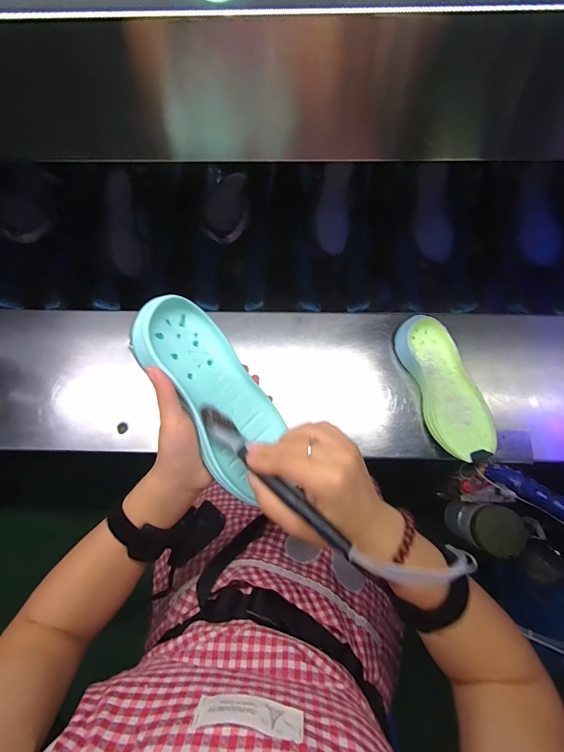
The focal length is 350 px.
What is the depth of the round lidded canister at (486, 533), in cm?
56.9
